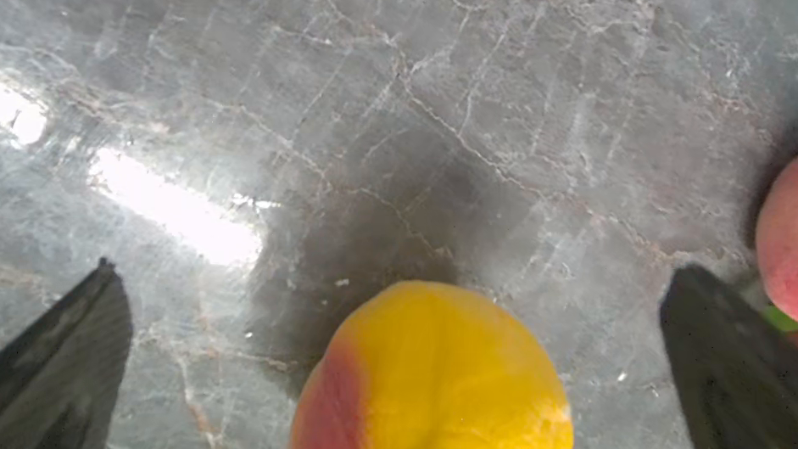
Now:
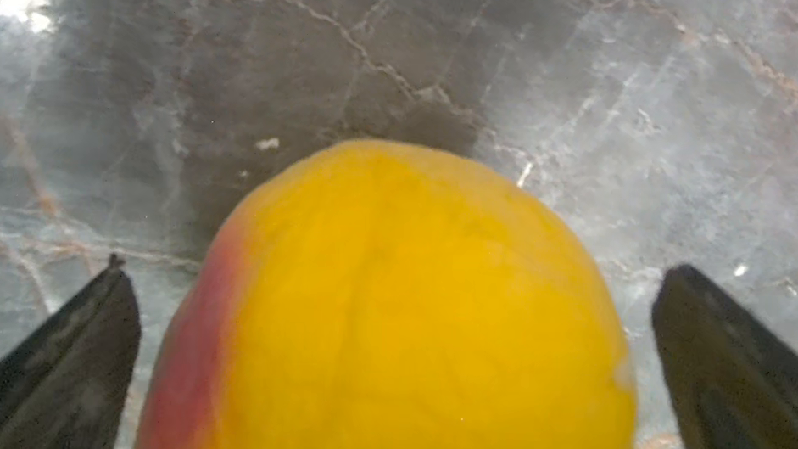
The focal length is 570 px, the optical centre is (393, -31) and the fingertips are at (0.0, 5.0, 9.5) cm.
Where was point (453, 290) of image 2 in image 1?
[478, 377]
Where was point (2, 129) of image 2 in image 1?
[191, 271]
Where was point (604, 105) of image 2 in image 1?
[542, 260]
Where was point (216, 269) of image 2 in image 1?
[339, 364]
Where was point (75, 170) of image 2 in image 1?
[226, 298]
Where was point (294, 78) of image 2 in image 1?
[364, 240]
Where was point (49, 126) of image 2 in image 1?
[218, 269]
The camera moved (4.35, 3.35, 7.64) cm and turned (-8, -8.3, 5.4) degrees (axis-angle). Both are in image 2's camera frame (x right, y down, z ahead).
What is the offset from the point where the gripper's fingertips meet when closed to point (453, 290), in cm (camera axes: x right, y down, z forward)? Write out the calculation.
Match in image 1: (478, 377)
Lens distortion: small
With the camera's turn undone = (478, 377) rotated by (8, 8.3, -5.4) degrees = (587, 266)
Disparity in x = 587 - 453 = 134 px
Pixels from centre = 587 - 393 = 194 px
Depth = (focal length · move right - pixels from centre · move ahead) / disparity = (570 · 4.35 - 194 · 7.64) / 134 = (2479.5 - 1482.16) / 134 = 997.34 / 134 = 7.4 cm
Right of the camera ≈ 0.8 cm
Down from the camera ≈ 3.9 cm
Offset = (right, down, depth) - fingertips = (0.8, 3.9, 7.4) - (0.0, 5.0, 9.5) = (0.8, -1.1, -2.1) cm
Is that point where the fingertips would close? no
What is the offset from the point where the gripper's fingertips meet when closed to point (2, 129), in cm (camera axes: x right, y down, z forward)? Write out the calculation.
Match in image 1: (191, 271)
Lens distortion: small
With the camera's turn undone = (191, 271) rotated by (8, 8.3, -5.4) degrees = (312, 179)
Disparity in x = 312 - 2 = 310 px
Pixels from centre = 312 - 393 = -81 px
Depth = (focal length · move right - pixels from centre · move ahead) / disparity = (570 · 4.35 - (-81) · 7.64) / 310 = (2479.5 - (-618.84)) / 310 = 3098.34 / 310 = 10.0 cm
Right of the camera ≈ -6.9 cm
Down from the camera ≈ 2.6 cm
Offset = (right, down, depth) - fingertips = (-6.9, 2.6, 10.0) - (0.0, 5.0, 9.5) = (-6.9, -2.4, 0.5) cm
Is that point where the fingertips would close? no
